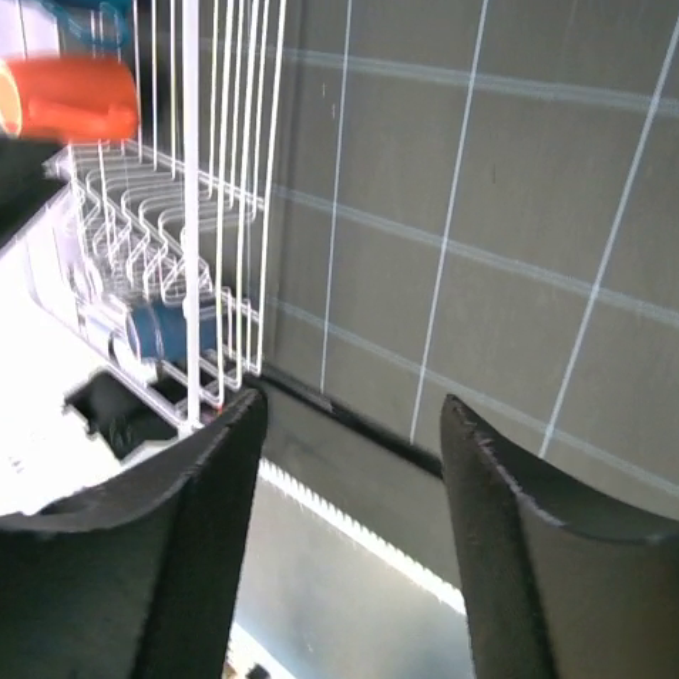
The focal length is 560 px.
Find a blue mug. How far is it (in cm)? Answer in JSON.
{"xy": [154, 326], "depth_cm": 51.9}
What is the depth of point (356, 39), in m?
0.392
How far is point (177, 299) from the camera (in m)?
0.532
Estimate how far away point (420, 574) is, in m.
0.529
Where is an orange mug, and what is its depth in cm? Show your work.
Pixel: (69, 98)
Edge pixels: (62, 56), (66, 143)
Size in pixels = √((66 − 62)² + (143 − 56)²) = 87 px
Real size ≈ 7.4 cm
Depth = focal length × real size ÷ size in pixels = 560 × 7.4 ÷ 87 = 47.6 cm
